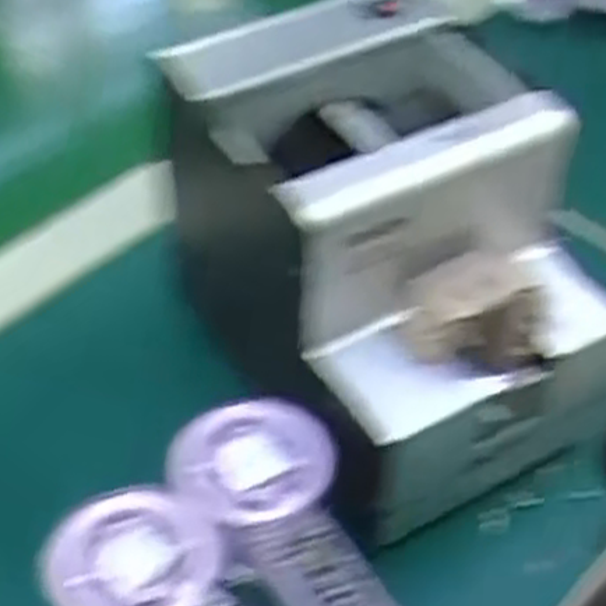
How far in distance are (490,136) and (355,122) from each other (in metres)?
0.064

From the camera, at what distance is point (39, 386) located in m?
0.524

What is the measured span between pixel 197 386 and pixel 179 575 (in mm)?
158

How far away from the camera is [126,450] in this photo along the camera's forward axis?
1.756 feet

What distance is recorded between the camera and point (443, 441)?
0.423 metres

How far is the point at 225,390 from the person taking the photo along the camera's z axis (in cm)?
52.2

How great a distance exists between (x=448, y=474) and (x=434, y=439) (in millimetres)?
34

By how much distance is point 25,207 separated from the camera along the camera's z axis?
127.9 cm

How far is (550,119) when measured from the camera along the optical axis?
434 mm

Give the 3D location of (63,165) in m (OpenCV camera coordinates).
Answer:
(-0.269, -0.153, 1.272)

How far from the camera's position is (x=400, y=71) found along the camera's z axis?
483mm

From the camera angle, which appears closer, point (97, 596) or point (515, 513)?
point (97, 596)

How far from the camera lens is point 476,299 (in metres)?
0.426

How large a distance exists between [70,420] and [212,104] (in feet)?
0.584

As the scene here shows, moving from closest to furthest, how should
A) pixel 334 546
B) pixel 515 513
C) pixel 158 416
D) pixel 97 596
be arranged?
pixel 97 596 → pixel 334 546 → pixel 515 513 → pixel 158 416

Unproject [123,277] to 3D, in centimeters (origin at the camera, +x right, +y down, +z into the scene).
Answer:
(-8.5, -1.2, 53.3)

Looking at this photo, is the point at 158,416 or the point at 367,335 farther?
the point at 158,416

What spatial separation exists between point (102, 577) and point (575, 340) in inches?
8.14

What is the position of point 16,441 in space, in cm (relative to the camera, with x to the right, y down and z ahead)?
(-13.6, 6.6, 52.5)

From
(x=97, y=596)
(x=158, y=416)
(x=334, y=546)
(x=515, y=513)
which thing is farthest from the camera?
(x=158, y=416)

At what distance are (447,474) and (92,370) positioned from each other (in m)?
0.184

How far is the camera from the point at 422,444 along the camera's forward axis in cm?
41.5
